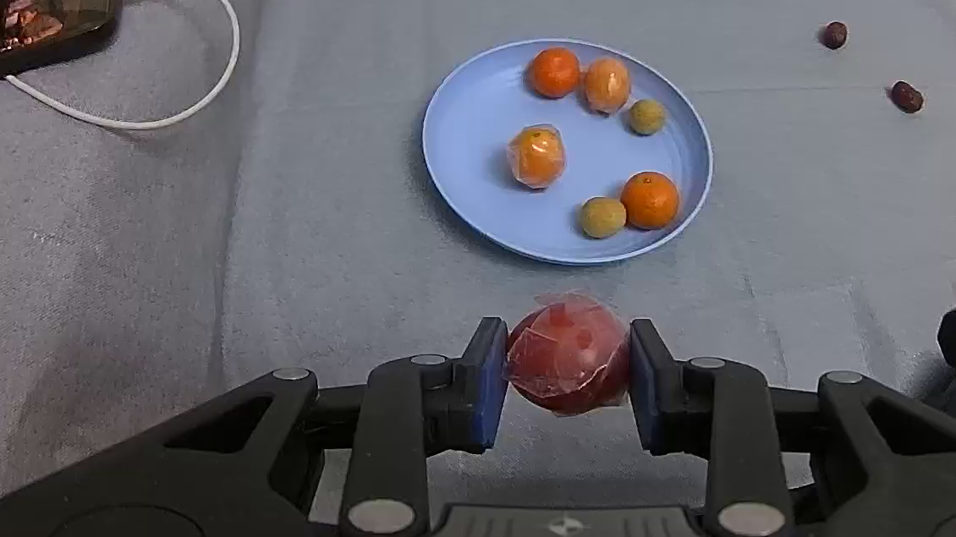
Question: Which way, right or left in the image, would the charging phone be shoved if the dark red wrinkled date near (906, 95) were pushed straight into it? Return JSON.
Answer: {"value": "left"}

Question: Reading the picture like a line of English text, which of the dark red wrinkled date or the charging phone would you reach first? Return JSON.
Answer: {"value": "the charging phone"}

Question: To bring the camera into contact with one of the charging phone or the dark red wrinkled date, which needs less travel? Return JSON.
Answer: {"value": "the charging phone"}

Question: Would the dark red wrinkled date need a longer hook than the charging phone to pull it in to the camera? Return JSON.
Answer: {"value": "yes"}

